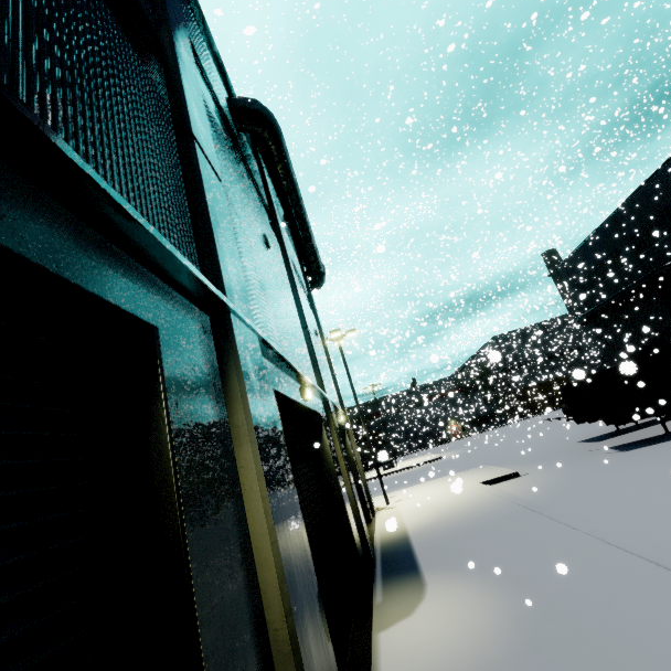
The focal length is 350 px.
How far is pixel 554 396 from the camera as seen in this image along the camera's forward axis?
211 feet

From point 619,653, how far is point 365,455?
157 feet

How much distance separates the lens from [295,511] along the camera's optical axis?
3.84 meters

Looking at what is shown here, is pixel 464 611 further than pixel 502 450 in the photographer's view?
No

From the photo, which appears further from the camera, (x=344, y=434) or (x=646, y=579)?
(x=344, y=434)

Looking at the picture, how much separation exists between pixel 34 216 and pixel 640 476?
16314 mm

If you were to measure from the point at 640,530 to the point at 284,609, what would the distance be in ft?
30.1

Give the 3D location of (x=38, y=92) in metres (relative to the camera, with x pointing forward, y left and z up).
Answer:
(2.06, 1.74, 1.42)

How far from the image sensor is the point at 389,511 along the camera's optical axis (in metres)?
17.0

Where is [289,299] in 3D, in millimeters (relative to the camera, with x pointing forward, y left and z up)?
(11177, 1462, 1137)

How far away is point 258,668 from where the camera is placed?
8.24 ft

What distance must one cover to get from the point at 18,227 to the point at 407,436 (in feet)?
223

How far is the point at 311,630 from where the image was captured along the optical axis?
3200 mm

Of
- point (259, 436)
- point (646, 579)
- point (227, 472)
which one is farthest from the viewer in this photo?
point (646, 579)

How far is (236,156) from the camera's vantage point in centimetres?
1007

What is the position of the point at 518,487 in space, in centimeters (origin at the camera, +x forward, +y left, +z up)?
(1534, -791, -658)

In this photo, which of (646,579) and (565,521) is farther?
(565,521)

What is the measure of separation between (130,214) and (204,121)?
14.0 feet

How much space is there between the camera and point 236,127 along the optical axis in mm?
10975

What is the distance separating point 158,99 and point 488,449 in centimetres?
3577

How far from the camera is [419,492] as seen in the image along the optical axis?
19.6 meters

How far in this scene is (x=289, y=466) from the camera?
5.02 meters

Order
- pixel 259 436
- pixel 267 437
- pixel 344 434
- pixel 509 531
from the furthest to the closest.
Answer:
pixel 344 434 → pixel 509 531 → pixel 267 437 → pixel 259 436
